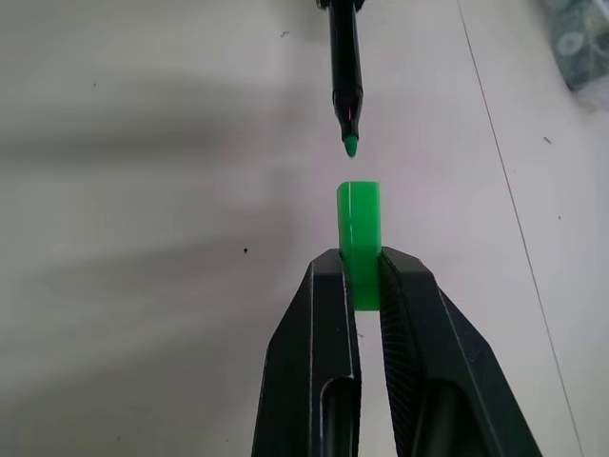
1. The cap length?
Somewhere around 3 centimetres.
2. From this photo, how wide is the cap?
Just about 1 centimetre.
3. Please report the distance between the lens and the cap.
Its depth is about 10 centimetres.
